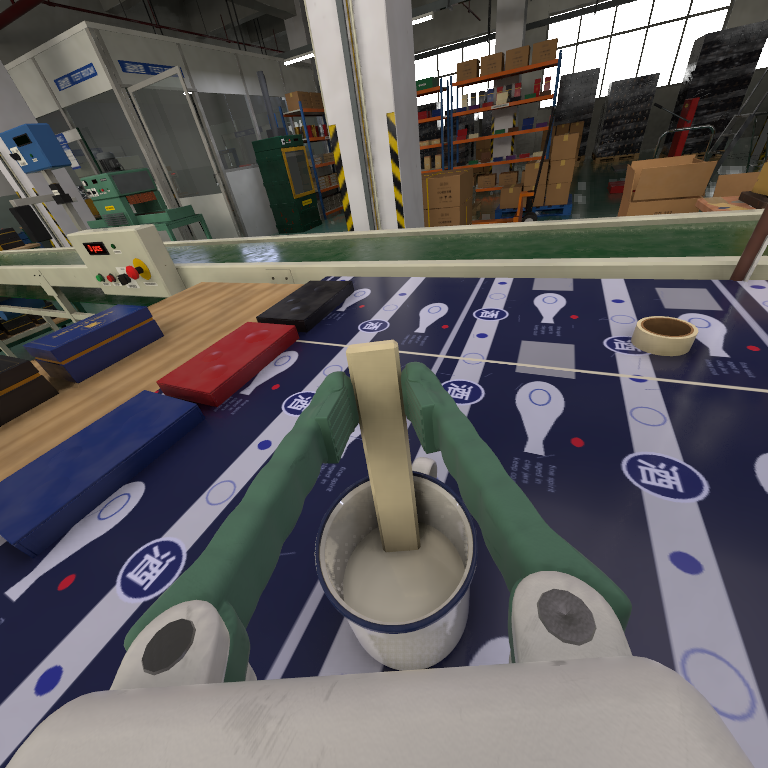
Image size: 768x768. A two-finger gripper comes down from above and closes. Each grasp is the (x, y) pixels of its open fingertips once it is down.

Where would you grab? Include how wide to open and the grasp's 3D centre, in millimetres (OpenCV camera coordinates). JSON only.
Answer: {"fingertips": [[623, 333], [703, 348]], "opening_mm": 81, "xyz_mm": [350, -55, 412]}

